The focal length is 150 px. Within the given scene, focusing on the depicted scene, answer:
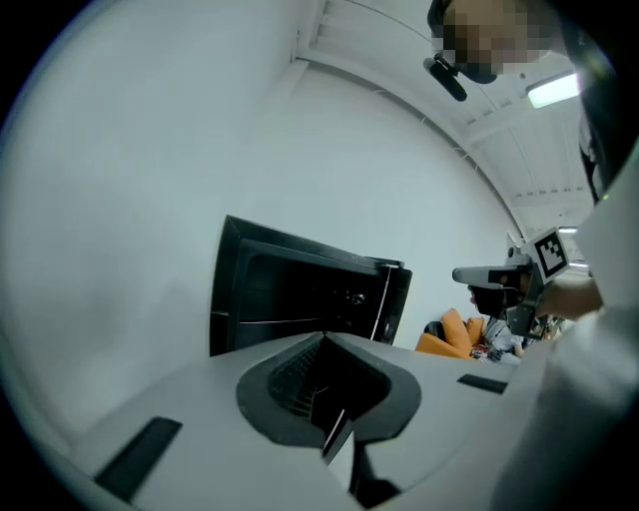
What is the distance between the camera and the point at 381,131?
0.997m

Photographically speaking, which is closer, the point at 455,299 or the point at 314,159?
the point at 314,159

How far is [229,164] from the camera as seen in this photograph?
26.62 inches

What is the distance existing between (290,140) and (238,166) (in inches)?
14.85

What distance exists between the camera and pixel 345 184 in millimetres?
962

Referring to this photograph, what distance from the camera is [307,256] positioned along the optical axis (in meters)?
0.220

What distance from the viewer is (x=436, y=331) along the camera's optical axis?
1.132 meters

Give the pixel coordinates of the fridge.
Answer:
(299, 294)

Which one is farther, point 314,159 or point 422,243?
point 422,243

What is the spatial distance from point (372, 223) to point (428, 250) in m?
0.620

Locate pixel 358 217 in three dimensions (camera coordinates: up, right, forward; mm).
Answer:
(264, 250, 999)

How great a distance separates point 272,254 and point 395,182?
48.24 inches

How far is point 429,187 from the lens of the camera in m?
1.133

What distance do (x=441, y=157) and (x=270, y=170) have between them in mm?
1689

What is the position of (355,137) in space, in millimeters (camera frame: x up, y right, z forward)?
(895, 252, 951)

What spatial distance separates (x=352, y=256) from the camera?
286mm

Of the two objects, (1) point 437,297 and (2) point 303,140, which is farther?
(1) point 437,297

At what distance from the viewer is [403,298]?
36.0 centimetres
